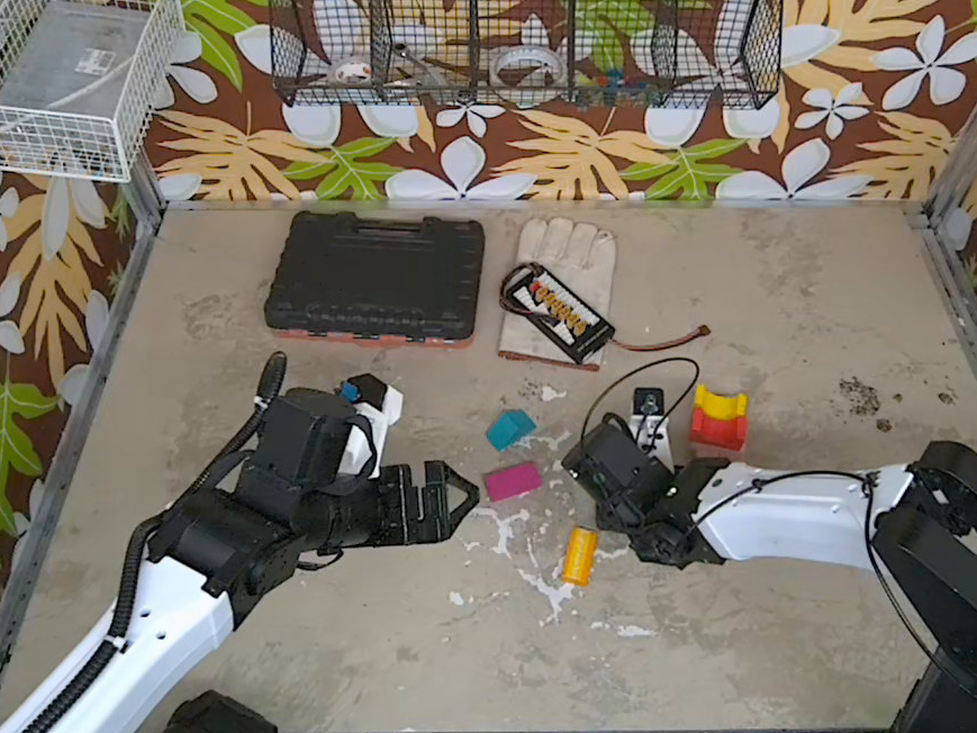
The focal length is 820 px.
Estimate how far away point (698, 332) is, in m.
1.084
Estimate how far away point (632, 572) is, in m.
0.888
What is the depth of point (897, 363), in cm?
105.5
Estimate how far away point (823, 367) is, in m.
1.060
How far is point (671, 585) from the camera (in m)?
0.881
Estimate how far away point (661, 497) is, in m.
0.693
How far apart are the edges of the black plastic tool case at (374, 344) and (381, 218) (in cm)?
20.4
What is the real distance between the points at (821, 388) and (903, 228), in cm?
33.7
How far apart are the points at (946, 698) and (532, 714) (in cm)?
38.6
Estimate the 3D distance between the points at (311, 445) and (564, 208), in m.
0.746
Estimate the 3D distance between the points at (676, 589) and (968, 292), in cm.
66.1
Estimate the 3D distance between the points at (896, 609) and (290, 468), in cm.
40.2
